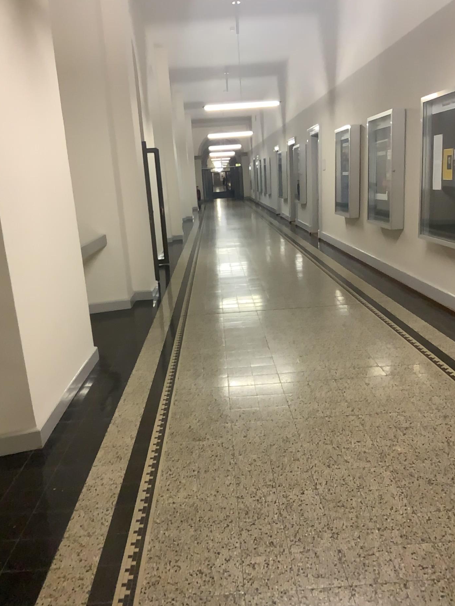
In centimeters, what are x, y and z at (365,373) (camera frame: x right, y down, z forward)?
(105, 54, 402)

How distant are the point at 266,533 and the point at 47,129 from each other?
9.92 feet

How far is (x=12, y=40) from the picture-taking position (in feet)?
10.6

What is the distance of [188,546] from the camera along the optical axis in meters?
2.26

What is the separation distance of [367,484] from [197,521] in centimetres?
86

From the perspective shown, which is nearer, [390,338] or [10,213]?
[10,213]

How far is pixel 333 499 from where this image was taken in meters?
2.53

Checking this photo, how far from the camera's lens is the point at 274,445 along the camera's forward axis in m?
3.06

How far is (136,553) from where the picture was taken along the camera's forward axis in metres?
2.24

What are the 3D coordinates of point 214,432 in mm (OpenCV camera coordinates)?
(-77, 797, 3246)

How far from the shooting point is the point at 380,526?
7.63 ft

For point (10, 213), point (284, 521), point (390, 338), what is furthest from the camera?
point (390, 338)

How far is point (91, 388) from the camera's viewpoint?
407 cm

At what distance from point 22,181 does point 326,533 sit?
2.58 metres

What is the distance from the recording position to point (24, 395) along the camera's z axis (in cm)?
316

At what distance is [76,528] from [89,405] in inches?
55.1

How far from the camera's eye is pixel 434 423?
3182 mm

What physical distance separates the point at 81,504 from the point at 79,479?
239 mm

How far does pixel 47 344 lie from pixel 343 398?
2.02m

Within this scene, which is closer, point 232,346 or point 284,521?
point 284,521

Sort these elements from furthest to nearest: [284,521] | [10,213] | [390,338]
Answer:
[390,338] > [10,213] > [284,521]

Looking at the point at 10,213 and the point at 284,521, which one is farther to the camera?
the point at 10,213

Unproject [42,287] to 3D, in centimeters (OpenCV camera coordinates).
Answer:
(-122, -10, 345)
